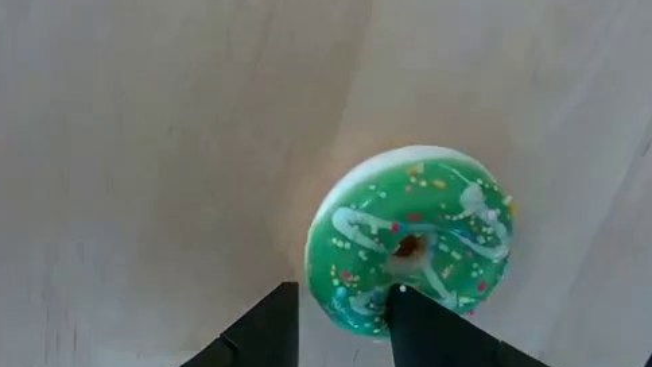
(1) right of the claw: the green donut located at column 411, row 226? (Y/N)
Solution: Y
